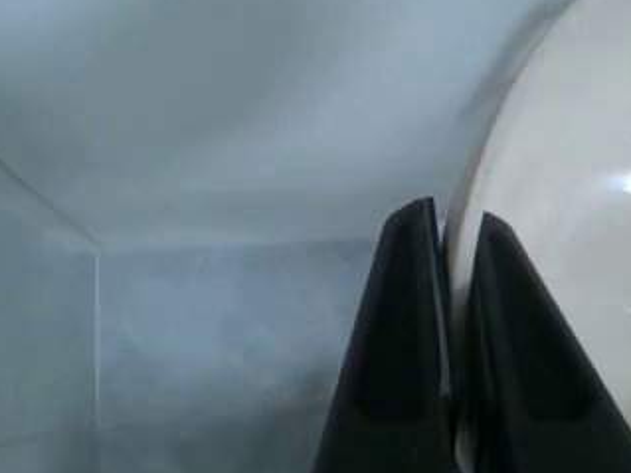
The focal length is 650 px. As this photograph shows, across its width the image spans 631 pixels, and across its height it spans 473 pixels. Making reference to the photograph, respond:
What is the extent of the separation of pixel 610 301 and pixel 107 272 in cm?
80.9

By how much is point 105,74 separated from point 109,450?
2.195 feet

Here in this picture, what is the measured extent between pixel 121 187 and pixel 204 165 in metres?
0.089

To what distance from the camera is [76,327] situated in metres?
0.764

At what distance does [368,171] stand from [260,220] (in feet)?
0.657

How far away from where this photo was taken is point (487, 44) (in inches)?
12.36

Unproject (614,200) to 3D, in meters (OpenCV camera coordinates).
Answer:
(0.072, -0.009, 0.149)

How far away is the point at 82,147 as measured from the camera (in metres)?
0.436

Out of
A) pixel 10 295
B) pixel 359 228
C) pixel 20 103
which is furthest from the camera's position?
pixel 359 228

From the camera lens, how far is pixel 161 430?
2.886ft

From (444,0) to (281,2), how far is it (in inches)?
2.68

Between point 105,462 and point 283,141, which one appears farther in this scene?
point 105,462

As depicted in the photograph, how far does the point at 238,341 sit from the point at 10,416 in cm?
35.6

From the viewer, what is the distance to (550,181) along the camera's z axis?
0.140 metres

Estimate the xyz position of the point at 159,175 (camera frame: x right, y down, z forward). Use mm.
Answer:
(-118, -46, 515)

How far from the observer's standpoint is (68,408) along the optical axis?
75.6 centimetres

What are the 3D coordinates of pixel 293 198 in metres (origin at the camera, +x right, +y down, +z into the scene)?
(-0.019, -0.035, 0.613)

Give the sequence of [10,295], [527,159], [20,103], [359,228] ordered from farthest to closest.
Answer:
[359,228]
[10,295]
[20,103]
[527,159]

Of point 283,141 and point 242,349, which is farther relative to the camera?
point 242,349

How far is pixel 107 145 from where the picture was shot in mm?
439

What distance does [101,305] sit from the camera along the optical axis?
34.49 inches

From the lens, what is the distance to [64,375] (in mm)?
733

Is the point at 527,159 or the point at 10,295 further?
the point at 10,295
